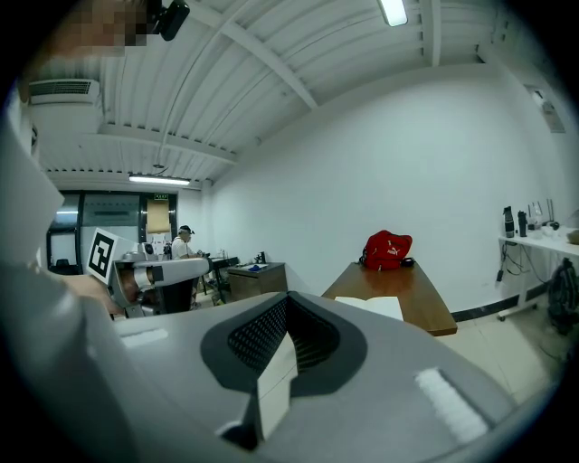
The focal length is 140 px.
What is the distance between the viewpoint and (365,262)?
106.7 centimetres

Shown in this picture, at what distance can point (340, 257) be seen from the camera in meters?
1.365

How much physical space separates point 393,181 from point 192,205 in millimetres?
4130

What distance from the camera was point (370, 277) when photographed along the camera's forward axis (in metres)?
0.839

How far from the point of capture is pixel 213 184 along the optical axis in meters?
3.181

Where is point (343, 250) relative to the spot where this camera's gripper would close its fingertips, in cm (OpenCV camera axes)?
(55.8, 16.7, 124.2)

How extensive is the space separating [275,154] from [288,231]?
1.158 m

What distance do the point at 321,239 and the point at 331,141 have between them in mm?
1114

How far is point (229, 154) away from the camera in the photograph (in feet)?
7.730

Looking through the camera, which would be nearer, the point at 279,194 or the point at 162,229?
the point at 279,194

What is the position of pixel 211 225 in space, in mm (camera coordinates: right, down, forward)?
(-1977, -78, 3173)

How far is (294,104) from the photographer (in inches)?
57.90

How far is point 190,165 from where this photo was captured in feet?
7.991

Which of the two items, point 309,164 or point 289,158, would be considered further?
point 289,158

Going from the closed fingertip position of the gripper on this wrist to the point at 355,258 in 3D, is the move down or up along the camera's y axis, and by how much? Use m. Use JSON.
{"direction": "down", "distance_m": 0.241}

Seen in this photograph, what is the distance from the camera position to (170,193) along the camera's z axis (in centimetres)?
285.6

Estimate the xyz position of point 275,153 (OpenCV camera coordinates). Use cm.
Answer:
(-21.1, -111.2, 186.3)

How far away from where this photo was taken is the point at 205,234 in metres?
3.103

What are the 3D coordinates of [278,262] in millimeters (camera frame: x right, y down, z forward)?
(-164, 480, 1894)

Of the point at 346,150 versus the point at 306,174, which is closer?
the point at 346,150

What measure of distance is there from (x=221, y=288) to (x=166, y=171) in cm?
287.7

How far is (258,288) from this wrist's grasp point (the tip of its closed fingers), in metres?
1.575

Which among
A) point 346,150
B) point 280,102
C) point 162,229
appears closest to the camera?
point 346,150

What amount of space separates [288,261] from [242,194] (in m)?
1.447

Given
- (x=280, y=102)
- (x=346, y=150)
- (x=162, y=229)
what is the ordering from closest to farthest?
1. (x=346, y=150)
2. (x=280, y=102)
3. (x=162, y=229)

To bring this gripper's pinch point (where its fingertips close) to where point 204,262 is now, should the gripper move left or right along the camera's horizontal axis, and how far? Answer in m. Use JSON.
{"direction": "left", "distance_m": 0.109}

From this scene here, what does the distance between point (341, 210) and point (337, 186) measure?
0.824ft
